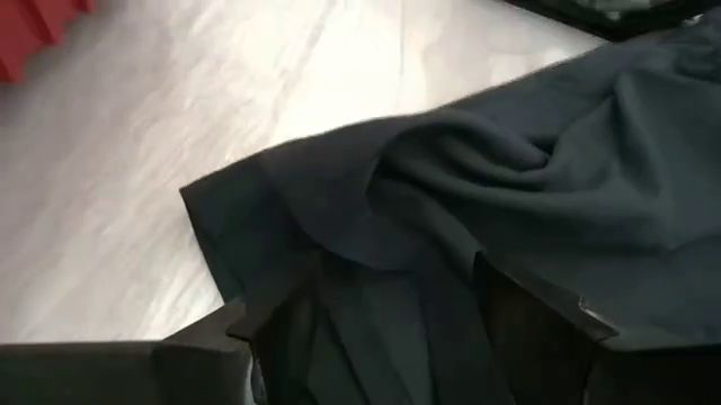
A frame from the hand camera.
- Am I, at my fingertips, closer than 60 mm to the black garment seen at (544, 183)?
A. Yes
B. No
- B
